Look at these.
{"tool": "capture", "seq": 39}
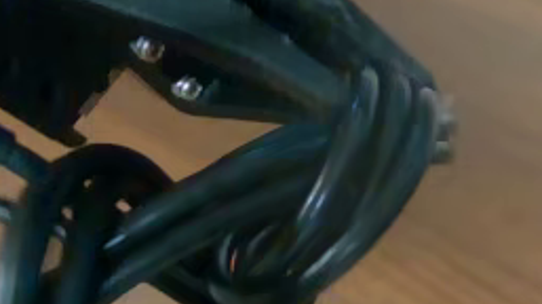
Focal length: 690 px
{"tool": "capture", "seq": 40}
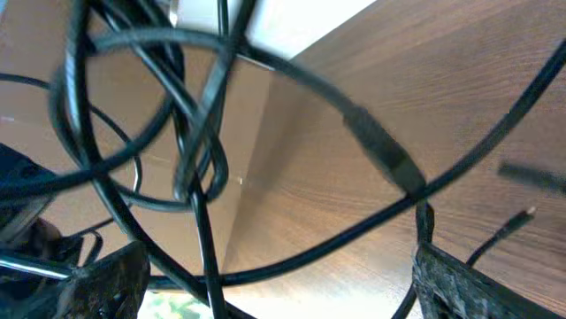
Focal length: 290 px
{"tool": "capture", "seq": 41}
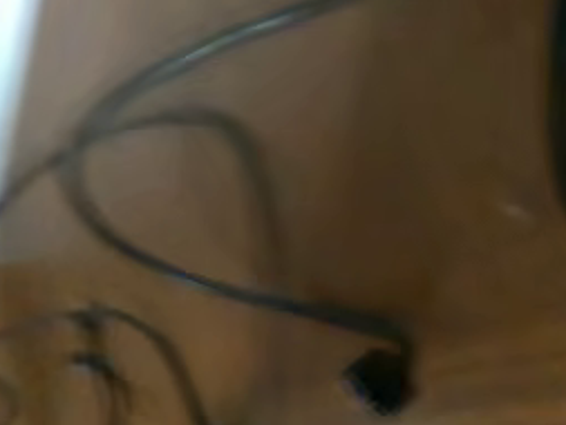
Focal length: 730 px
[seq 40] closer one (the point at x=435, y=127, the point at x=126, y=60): The point at x=435, y=127.
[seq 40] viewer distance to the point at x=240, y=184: 101 cm.
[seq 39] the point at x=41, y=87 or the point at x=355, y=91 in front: The point at x=355, y=91.
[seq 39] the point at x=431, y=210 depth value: 51 cm.
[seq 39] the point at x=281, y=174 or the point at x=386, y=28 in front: The point at x=281, y=174.
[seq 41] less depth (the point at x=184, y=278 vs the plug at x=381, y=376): The plug at x=381, y=376.
